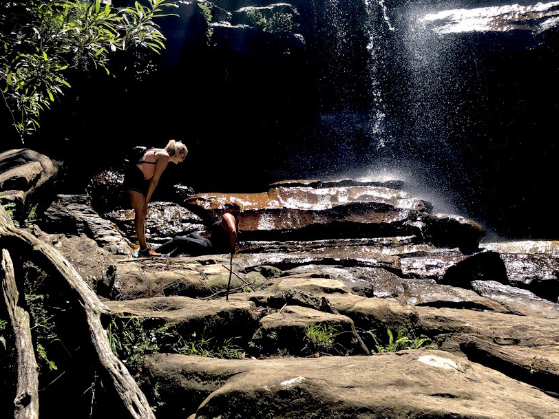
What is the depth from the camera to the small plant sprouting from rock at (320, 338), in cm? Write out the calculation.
Opposite edges: (305, 332), (340, 332)
Real span across the view ≈ 27.8 cm
Span in the image = 340 − 305 = 35 px
Focal length ≈ 380 px
Depth = focal length × real span / span in the image = 380 × 27.8 / 35 = 301.8 cm
